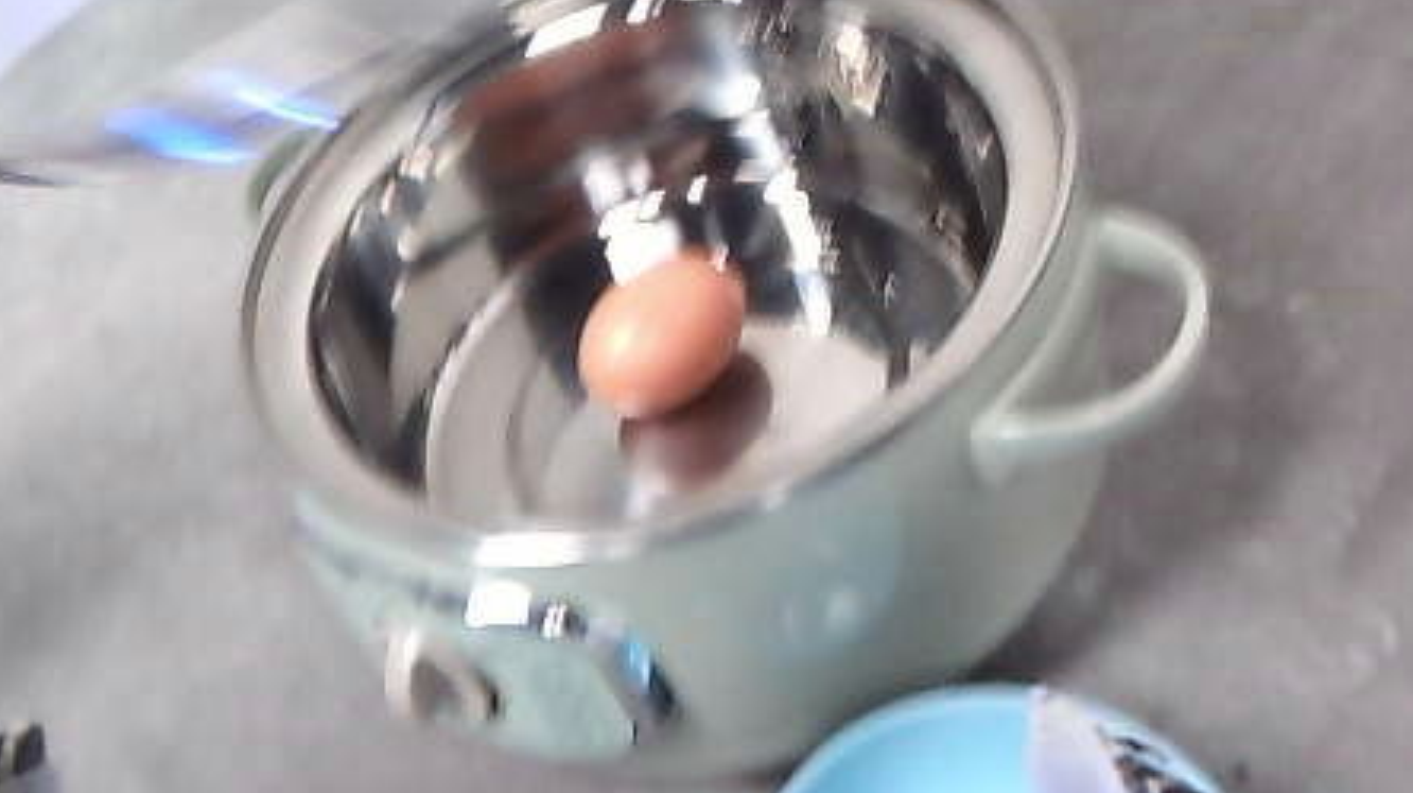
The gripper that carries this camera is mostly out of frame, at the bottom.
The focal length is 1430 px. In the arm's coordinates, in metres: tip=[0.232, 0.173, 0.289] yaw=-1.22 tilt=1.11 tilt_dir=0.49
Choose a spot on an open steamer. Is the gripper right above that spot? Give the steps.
Open steamer: at (794, 590)
Going straight down, the gripper lands: below the picture
Offset right in the picture ≈ 0.013 m
Offset up in the picture ≈ 0.144 m
Picture right, in the arm's axes = (cos(yaw), sin(yaw)) = (cos(-1.22), sin(-1.22)) = (0.344, -0.939)
Picture up, in the arm's axes = (-sin(yaw), cos(yaw)) = (0.939, 0.344)
Move = offset right · picture right + offset up · picture up = 0.013 · (0.344, -0.939) + 0.144 · (0.939, 0.344) = (0.140, 0.037) m
Target = tip + move = (0.232, 0.173) + (0.140, 0.037) = (0.372, 0.210) m
Distance to move = √(0.140² + 0.037²) = 0.145 m
Lined up (within 0.02 m)? 0.145 ≥ 0.02, so no
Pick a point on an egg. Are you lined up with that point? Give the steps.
Egg: at (657, 329)
Going straight down, the gripper lands: below the picture
Offset right in the picture ≈ -0.018 m
Offset up in the picture ≈ 0.257 m
Picture right, in the arm's axes = (cos(yaw), sin(yaw)) = (cos(-1.22), sin(-1.22)) = (0.344, -0.939)
Picture up, in the arm's axes = (-sin(yaw), cos(yaw)) = (0.939, 0.344)
Move = offset right · picture right + offset up · picture up = -0.018 · (0.344, -0.939) + 0.257 · (0.939, 0.344) = (0.235, 0.105) m
Target = tip + move = (0.232, 0.173) + (0.235, 0.105) = (0.467, 0.278) m
Distance to move = √(0.235² + 0.105²) = 0.257 m
Lined up (within 0.02 m)? 0.257 ≥ 0.02, so no
